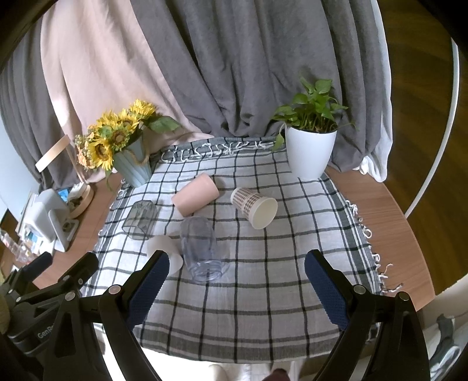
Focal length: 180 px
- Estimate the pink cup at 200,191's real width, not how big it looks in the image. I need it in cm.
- My estimate is 6.7 cm.
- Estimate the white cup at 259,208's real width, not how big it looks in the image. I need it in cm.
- My estimate is 5.9 cm.
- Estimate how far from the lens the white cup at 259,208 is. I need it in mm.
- It's 356 mm away.
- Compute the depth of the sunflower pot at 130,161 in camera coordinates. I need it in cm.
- Depth: 48.5 cm.
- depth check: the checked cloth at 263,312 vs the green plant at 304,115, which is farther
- My answer is the green plant.
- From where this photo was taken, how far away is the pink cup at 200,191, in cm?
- Its depth is about 42.3 cm.
